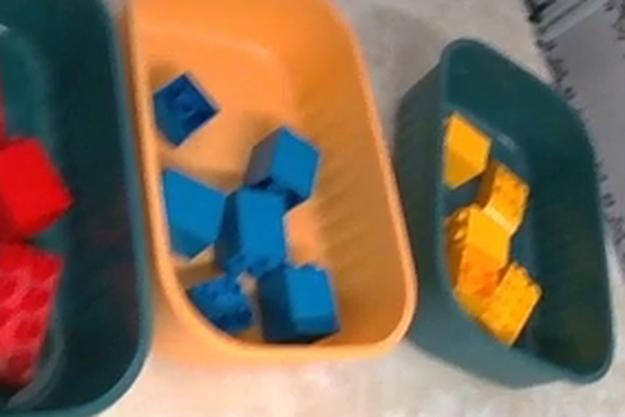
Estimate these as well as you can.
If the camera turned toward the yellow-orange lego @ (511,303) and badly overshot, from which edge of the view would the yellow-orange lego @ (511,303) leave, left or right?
left
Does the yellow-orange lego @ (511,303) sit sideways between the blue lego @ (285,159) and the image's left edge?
no
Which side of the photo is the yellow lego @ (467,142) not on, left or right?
left
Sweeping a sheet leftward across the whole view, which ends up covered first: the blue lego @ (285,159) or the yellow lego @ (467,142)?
the yellow lego
